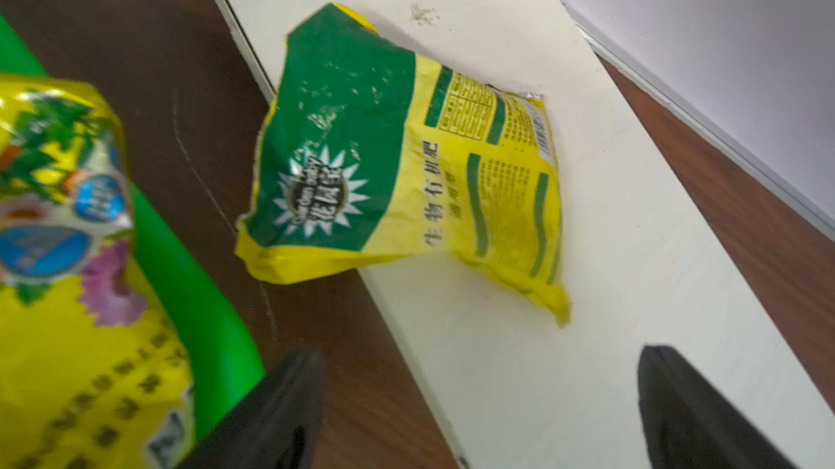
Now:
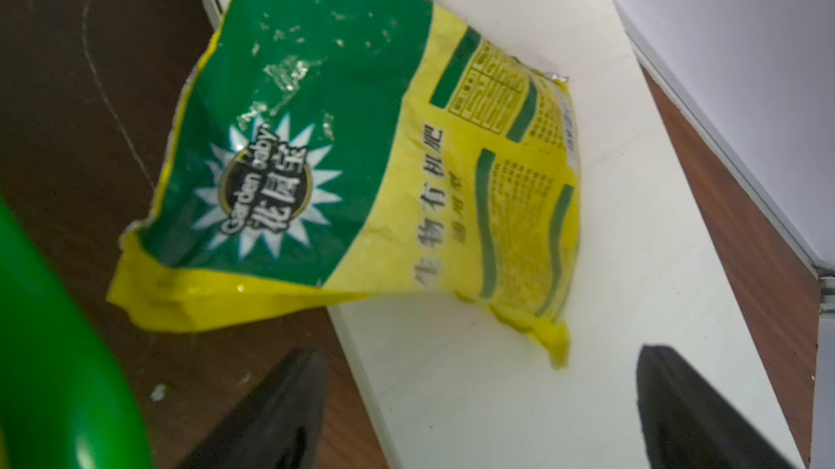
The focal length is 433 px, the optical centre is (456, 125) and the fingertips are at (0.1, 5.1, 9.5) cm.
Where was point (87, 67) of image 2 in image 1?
[179, 150]
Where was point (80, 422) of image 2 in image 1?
[222, 342]
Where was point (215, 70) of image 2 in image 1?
[276, 124]
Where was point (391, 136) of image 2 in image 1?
[399, 151]
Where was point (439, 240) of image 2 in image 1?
[440, 216]
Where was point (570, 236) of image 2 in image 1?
[552, 213]
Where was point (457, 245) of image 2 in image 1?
[454, 219]
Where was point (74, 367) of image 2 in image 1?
[215, 312]
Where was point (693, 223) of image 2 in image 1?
[681, 202]
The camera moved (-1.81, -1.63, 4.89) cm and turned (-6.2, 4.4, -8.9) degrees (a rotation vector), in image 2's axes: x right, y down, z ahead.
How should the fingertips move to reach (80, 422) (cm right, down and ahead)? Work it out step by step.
Same point in image 1: (222, 342)
Lens distortion: small
With the camera's turn undone = (222, 342) rotated by (6.2, -4.4, 8.9) degrees = (161, 254)
Disparity in y = 254 - 422 = -168 px
Pixels from centre = 254 - 125 = 129 px
Depth = (focal length · move down - pixels from centre · move ahead) / disparity = (433 · (-1.63) - 129 · 4.89) / (-168) = (-705.79 - 630.81) / (-168) = -1336.6 / (-168) = 8.0 cm
Right of the camera ≈ -7.0 cm
Down from the camera ≈ 5.1 cm
From the fingertips = (right, down, depth) - fingertips = (-7.0, 5.1, 8.0) - (0.1, 5.1, 9.5) = (-7.1, 0.0, -1.5) cm
Would the fingertips close on that exact spot? no
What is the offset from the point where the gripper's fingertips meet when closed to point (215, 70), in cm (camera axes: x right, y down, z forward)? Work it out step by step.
Same point in image 1: (276, 124)
Lens distortion: small, but non-square pixels can throw off triangulation
Estimated depth ≈ 11.1 cm
Right of the camera = (x - centre x) · depth / focal length = (215 - 456) · 11.1 / 433 = -6.2 cm
Down from the camera = (y - centre y) · depth / focal length = (70 - 125) · 11.1 / 433 = -1.4 cm
From the fingertips = (right, down, depth) - fingertips = (-6.2, -1.4, 11.1) - (0.1, 5.1, 9.5) = (-6.3, -6.5, 1.6) cm
Would the fingertips close on that exact spot? no
